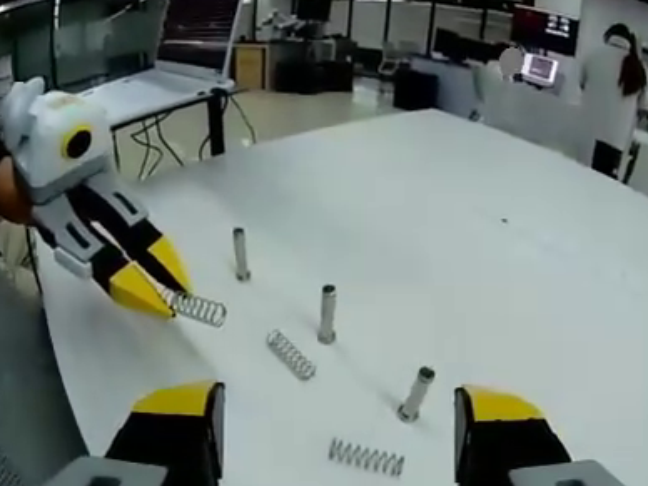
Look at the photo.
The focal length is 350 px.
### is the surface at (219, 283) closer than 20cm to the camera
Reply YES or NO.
NO

